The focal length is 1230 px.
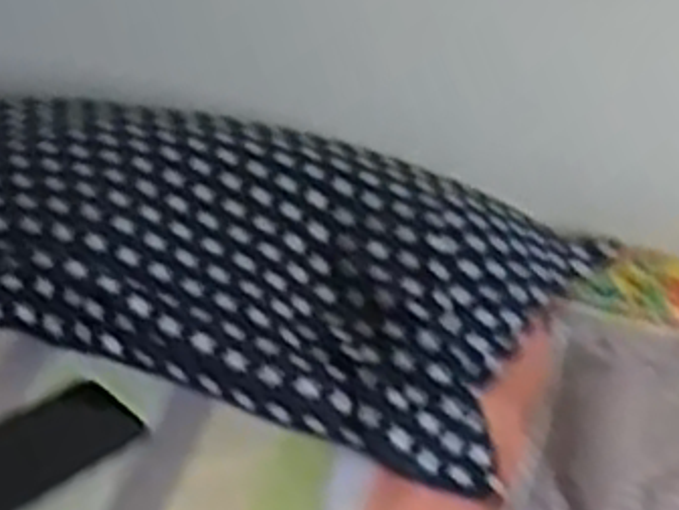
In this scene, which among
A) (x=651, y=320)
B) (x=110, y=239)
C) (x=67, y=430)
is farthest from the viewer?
(x=651, y=320)

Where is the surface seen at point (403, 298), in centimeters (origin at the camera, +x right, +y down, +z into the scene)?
(5.2, 3.8, 106.5)

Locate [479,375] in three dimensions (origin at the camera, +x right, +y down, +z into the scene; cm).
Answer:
(11.6, 10.2, 104.9)

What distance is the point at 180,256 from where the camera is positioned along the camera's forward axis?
1.052 m

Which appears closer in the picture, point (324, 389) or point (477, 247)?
point (324, 389)

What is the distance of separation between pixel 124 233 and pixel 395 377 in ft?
0.856

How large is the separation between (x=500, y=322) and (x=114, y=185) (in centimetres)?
36.5

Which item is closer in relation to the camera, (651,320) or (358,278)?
(358,278)

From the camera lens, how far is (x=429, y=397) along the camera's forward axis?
0.993 m

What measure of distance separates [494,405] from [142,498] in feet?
1.014

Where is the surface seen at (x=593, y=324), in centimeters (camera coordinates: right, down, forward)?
(23.0, 6.6, 117.2)

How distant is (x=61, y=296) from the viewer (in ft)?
3.302

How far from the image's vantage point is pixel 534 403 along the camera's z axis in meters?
1.061

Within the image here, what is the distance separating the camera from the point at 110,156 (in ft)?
3.724

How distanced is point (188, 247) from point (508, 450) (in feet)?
1.046

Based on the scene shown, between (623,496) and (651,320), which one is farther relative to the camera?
(651,320)

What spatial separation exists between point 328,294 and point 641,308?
0.332 metres

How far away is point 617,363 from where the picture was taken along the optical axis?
1.141 m

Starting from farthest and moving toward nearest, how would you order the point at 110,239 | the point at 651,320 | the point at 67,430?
the point at 651,320, the point at 110,239, the point at 67,430

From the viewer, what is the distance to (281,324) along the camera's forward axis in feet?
3.417

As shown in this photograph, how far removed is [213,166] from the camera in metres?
1.146

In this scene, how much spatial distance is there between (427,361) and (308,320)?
0.112 meters

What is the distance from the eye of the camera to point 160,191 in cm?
110.5
